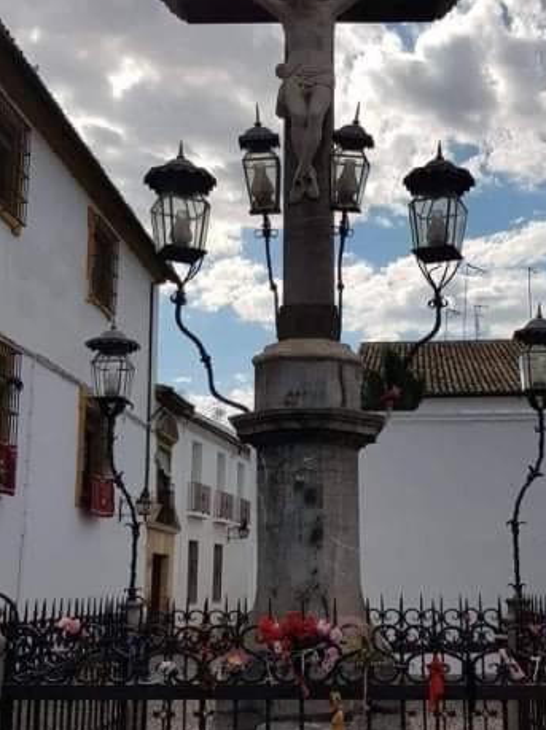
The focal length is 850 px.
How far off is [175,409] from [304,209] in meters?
17.2

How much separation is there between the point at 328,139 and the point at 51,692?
11.1 feet

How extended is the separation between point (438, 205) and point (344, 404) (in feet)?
4.48

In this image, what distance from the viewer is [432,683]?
290cm

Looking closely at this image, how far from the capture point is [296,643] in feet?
10.5

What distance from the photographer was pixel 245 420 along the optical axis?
14.6 feet

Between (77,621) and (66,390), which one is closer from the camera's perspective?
(77,621)

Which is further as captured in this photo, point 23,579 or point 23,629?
point 23,579

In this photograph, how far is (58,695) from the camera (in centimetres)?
298

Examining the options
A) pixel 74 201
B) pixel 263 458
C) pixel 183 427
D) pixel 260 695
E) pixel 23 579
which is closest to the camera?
pixel 260 695

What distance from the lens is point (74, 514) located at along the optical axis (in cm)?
1413

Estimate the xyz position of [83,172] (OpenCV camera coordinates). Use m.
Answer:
(-3.19, -3.24, 14.83)

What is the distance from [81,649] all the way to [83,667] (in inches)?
3.1

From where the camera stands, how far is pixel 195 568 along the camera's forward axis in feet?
77.6

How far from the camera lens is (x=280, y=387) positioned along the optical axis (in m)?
4.47

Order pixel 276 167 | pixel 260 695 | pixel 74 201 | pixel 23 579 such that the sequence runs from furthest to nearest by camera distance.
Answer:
pixel 74 201 > pixel 23 579 > pixel 276 167 > pixel 260 695

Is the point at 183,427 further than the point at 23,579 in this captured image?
Yes

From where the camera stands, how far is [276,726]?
12.7 ft

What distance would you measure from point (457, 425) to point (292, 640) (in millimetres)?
12267

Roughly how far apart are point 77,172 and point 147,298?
4168mm

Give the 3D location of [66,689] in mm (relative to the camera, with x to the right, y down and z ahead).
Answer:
(-740, 1163, 3008)

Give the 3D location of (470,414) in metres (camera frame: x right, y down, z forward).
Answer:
(3.53, 0.88, 14.97)

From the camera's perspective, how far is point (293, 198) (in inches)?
194
